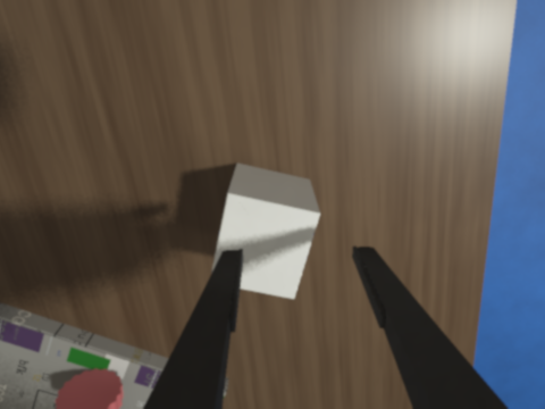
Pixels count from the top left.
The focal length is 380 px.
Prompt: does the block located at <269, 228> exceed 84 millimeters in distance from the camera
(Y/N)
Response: Y

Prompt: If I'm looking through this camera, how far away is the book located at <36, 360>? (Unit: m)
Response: 0.26 meters or so.

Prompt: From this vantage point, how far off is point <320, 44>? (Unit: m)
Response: 0.20 meters from the camera.

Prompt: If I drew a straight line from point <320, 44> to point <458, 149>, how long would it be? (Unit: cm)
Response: Close to 10 centimeters.

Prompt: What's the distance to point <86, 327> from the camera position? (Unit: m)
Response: 0.26 meters, roughly.

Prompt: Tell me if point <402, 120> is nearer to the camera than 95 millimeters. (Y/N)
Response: N

